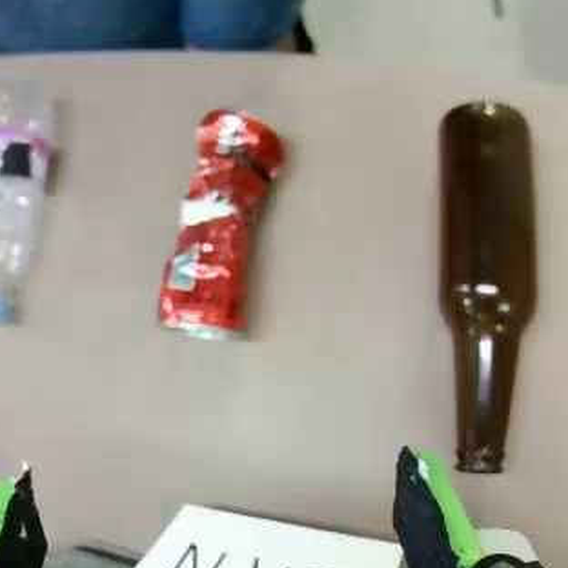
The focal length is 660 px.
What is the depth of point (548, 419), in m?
0.33
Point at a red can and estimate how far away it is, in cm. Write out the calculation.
Location: (239, 150)
Opposite edges: (196, 336), (246, 114)
Size in pixels = sqrt((246 - 196)^2 + (336 - 114)^2) = 228 px
Real size: about 13.2 cm
Distance from the camera = focal length * real size / size in pixels = 660 * 13.2 / 228 = 38.2 cm
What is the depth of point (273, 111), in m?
0.42
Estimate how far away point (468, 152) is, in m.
0.33
